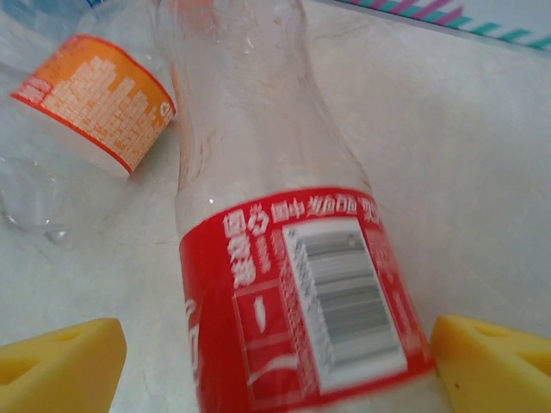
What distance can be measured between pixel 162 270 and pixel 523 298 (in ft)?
0.464

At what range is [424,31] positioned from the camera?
151 millimetres

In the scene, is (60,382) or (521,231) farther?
(521,231)

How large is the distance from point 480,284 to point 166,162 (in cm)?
15.1

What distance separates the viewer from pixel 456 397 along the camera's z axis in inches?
3.21

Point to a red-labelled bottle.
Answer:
(293,293)

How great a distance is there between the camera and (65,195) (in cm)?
19.8

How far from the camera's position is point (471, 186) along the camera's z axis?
12.3 centimetres

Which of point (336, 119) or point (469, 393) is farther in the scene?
point (336, 119)

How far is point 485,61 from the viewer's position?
136 millimetres

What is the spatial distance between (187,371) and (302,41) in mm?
165

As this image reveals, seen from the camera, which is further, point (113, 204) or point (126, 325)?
point (113, 204)

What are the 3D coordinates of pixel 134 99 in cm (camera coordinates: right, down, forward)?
(-5.9, -4.7, 14.6)

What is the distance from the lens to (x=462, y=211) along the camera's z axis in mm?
122

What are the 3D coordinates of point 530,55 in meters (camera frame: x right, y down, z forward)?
(0.102, -0.060, 0.131)

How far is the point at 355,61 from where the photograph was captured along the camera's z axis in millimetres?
158

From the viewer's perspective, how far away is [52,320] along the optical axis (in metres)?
0.171

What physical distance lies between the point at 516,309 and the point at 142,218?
0.160m
